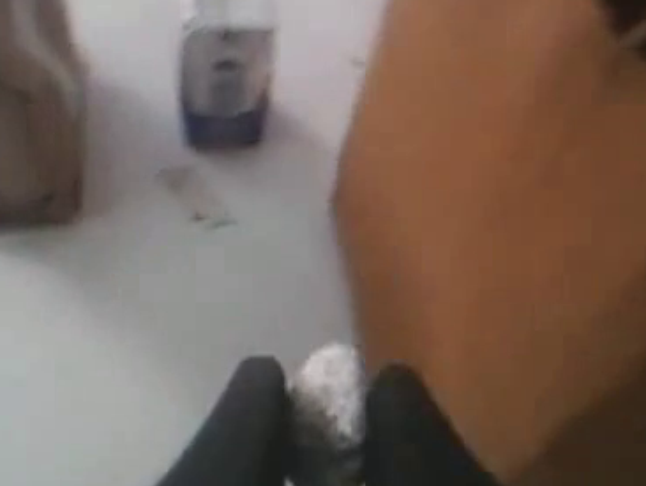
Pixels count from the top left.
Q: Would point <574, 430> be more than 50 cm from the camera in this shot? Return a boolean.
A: false
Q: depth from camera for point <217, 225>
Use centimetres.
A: Estimated at 49.8 cm.
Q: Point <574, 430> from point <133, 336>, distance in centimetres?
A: Roughly 26.8 cm in a straight line.
